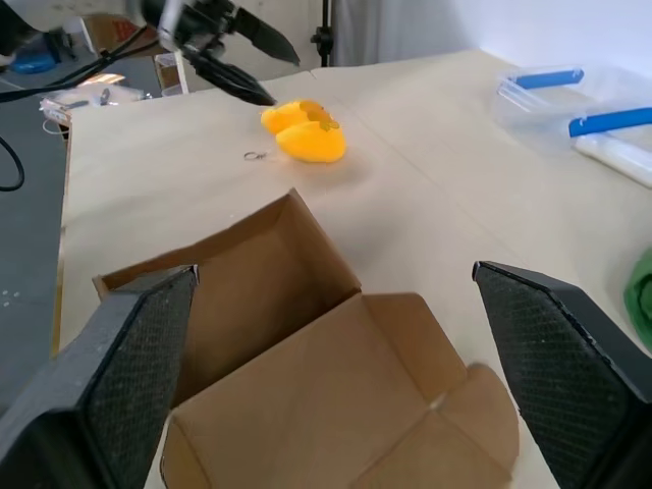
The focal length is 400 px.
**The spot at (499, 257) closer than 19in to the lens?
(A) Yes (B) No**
A

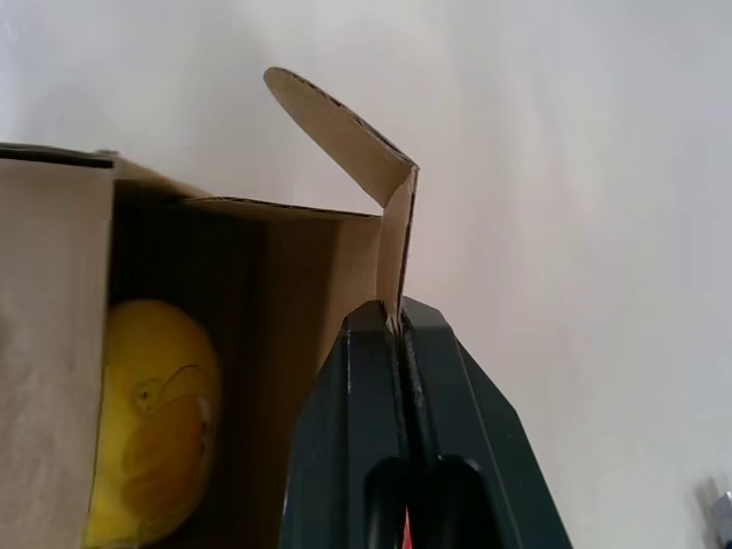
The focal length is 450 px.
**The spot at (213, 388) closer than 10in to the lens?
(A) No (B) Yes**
B

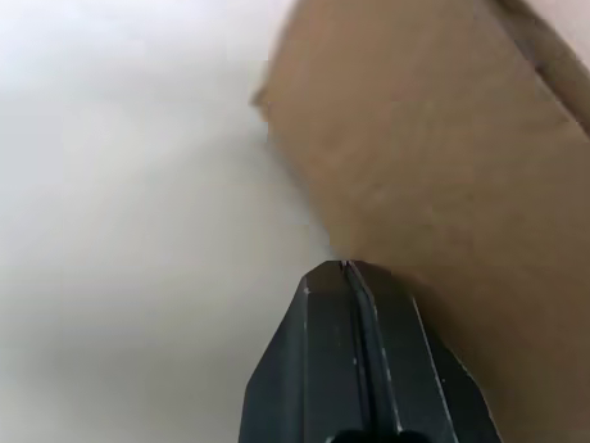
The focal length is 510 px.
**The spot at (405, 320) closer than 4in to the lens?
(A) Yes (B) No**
A

